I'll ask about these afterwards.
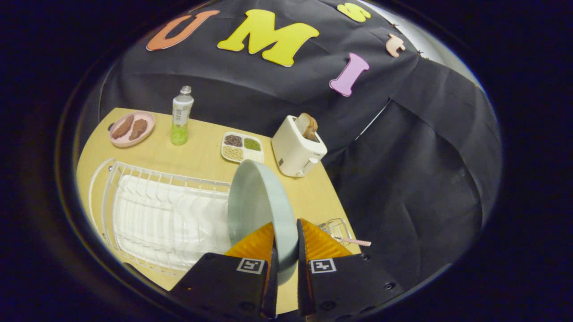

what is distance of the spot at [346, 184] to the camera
Roughly 37.5 in
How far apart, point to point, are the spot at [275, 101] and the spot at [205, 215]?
Roughly 24.1 in
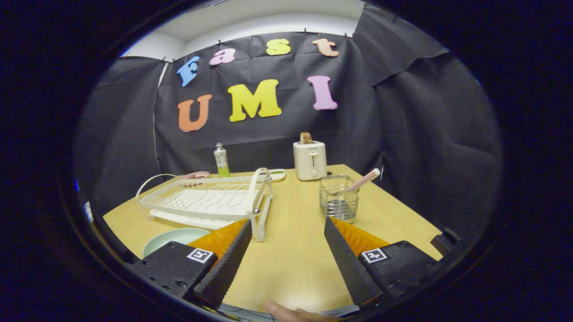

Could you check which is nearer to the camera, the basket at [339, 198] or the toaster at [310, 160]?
The basket
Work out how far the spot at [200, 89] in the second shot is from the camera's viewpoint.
Roughly 30.9 in
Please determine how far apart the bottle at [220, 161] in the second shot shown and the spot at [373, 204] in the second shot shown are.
Roughly 26.3 in
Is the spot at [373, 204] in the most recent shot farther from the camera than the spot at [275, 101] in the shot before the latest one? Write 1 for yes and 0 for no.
0
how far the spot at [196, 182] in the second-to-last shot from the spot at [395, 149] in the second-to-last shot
Roughly 38.6 in
